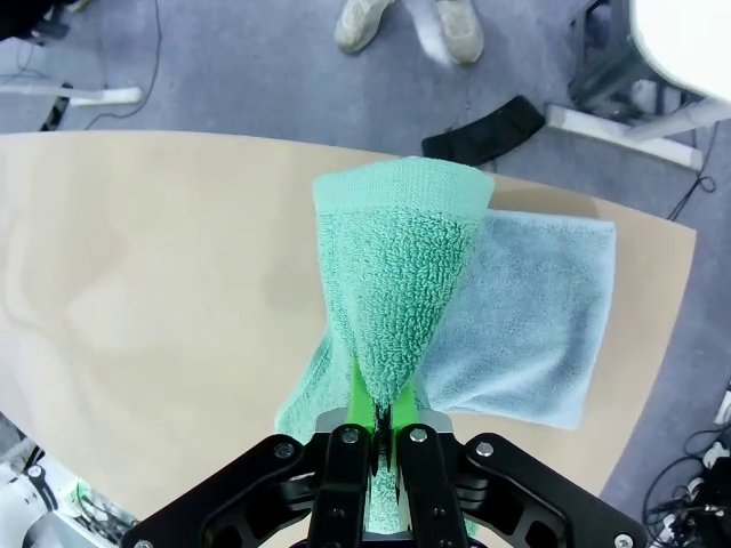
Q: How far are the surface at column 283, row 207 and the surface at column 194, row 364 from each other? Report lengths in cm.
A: roughly 20.4 cm
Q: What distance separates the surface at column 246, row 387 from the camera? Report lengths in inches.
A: Looks like 16.0 in.
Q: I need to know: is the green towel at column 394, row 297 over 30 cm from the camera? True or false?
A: False.
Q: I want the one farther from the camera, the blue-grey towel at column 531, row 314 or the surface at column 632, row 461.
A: Farther: the surface at column 632, row 461
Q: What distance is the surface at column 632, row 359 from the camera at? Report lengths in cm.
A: Depth: 30.3 cm.
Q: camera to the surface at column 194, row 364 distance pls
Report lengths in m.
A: 0.419 m.
